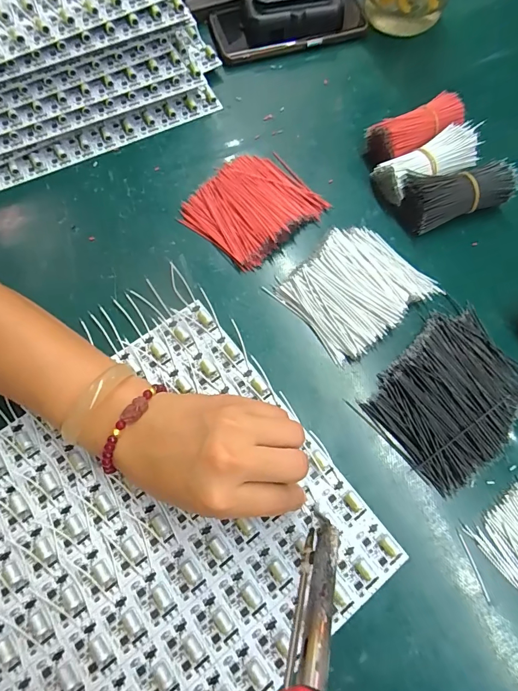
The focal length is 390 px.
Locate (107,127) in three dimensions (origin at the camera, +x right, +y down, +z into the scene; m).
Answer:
(-0.146, -0.211, 0.379)

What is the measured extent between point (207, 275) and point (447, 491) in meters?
0.25

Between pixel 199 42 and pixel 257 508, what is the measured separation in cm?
45.9

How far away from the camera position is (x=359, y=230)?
345 mm

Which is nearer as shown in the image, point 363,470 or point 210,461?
point 210,461

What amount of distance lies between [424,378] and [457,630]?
163 mm

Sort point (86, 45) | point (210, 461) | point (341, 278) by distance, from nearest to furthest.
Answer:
point (210, 461)
point (341, 278)
point (86, 45)

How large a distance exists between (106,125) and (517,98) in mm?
439

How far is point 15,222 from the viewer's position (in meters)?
0.35

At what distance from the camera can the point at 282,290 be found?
12.95 inches

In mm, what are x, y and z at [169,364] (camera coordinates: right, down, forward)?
(-70, 15, 310)

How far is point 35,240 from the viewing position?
34.4cm

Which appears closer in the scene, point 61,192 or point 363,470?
point 363,470

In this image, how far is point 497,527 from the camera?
272 millimetres

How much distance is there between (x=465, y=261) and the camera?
13.57 inches

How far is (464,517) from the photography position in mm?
274

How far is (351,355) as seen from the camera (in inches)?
12.20

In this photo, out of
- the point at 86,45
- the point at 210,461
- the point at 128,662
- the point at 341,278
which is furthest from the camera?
the point at 86,45

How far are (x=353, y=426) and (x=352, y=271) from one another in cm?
12.2

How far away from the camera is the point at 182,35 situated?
403mm

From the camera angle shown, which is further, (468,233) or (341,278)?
(468,233)

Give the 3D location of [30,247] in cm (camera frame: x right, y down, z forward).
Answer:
(-19.7, -8.5, 34.0)

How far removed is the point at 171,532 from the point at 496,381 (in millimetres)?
258
